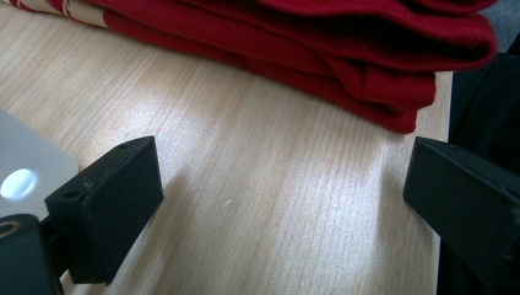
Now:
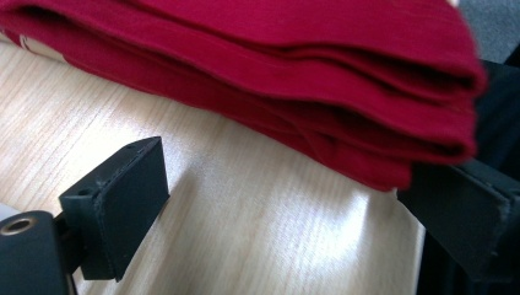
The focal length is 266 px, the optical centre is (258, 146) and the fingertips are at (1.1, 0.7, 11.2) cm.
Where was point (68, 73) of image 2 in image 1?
[103, 39]
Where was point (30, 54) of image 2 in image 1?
[68, 23]
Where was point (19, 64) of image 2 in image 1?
[57, 32]
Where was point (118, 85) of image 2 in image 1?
[151, 47]
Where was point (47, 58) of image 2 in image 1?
[85, 25]
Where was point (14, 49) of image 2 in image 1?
[52, 20]
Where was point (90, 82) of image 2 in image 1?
[123, 47]
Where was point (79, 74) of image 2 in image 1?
[113, 39]
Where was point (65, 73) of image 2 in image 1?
[100, 39]
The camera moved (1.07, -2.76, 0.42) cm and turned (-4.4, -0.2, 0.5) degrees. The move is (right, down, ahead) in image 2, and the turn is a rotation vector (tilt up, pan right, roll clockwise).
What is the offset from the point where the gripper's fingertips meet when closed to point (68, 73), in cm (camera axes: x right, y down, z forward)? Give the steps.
Match in image 1: (103, 39)
Lens distortion: small
Corrected for the turn = (103, 39) rotated by (4.4, 0.2, -0.5) degrees = (98, 16)
Parallax in y = 16 − 73 = -57 px
Pixels from centre = 16 − 146 = -130 px
Depth = (focal length × move down − pixels from centre × move ahead) ÷ parallax = (266 × (-2.76) − (-130) × 0.42) ÷ (-57) = (-734.16 − (-54.6)) ÷ (-57) = -679.56 ÷ (-57) = 11.9 cm
Right of the camera = (x − centre x) × depth ÷ focal length = (68 − 258) × 11.9 ÷ 266 = -8.5 cm
Down from the camera = (y − centre y) × depth ÷ focal length = (73 − 146) × 11.9 ÷ 266 = -3.3 cm
From the fingertips = (right, down, depth) − fingertips = (-8.5, -3.3, 11.9) − (1.1, 0.7, 11.2) = (-9.6, -4.0, 0.7) cm
Between the fingers? no
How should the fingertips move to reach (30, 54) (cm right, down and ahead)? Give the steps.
Match in image 1: (68, 23)
Lens distortion: small
Corrected for the turn = (68, 23) rotated by (4.4, 0.2, -0.5) degrees = (61, -1)
Parallax in y = -1 − 54 = -55 px
Pixels from centre = -1 − 146 = -147 px
Depth = (focal length × move down − pixels from centre × move ahead) ÷ parallax = (266 × (-2.76) − (-147) × 0.42) ÷ (-55) = (-734.16 − (-61.74)) ÷ (-55) = -672.42 ÷ (-55) = 12.2 cm
Right of the camera ≈ -10.6 cm
Down from the camera ≈ -4.3 cm
From the fingertips = (right, down, depth) − fingertips = (-10.6, -4.3, 12.2) − (1.1, 0.7, 11.2) = (-11.7, -5.0, 1.0) cm
Between the fingers? no
